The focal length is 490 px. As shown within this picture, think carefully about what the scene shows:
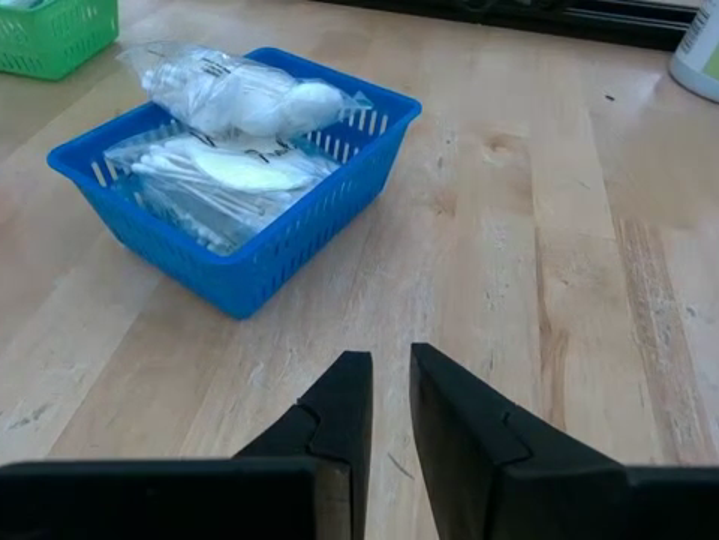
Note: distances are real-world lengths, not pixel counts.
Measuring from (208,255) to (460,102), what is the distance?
0.895 ft

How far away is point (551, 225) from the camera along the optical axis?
0.29 m

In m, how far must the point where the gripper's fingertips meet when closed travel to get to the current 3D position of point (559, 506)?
0.06

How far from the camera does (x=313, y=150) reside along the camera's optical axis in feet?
0.83

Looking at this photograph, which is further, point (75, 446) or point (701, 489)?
point (75, 446)

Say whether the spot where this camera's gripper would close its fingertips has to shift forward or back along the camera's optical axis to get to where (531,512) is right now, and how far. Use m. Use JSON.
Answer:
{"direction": "back", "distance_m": 0.058}

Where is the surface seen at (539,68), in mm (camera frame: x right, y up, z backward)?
(158, 177, -431)

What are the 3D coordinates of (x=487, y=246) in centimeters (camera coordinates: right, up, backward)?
(7.0, 1.3, -27.1)

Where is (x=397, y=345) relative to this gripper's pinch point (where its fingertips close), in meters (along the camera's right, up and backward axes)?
(0.011, -0.014, -0.112)

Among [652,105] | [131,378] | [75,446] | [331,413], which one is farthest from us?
[652,105]

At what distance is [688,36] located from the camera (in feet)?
1.37

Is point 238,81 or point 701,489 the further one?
point 238,81

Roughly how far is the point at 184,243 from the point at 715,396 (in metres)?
0.23

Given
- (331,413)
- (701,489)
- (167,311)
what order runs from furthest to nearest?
(167,311)
(331,413)
(701,489)

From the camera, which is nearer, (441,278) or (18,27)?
(441,278)

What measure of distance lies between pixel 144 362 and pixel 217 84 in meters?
0.12

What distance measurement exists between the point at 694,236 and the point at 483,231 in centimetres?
12.7

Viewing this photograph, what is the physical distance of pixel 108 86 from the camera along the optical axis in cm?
36.1

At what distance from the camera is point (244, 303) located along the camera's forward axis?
212mm

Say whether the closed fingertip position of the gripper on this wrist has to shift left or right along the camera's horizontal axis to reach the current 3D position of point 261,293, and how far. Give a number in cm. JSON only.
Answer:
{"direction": "left", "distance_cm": 5.1}

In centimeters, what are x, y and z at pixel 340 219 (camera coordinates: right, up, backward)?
(-1.0, 2.6, -25.7)

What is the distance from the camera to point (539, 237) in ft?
0.92

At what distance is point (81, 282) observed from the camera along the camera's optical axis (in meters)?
0.23

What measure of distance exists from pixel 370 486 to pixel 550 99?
1.111 feet

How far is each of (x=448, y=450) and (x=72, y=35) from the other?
1.362 ft

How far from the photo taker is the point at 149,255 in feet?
0.76

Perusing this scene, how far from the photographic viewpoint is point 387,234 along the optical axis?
27.2 centimetres
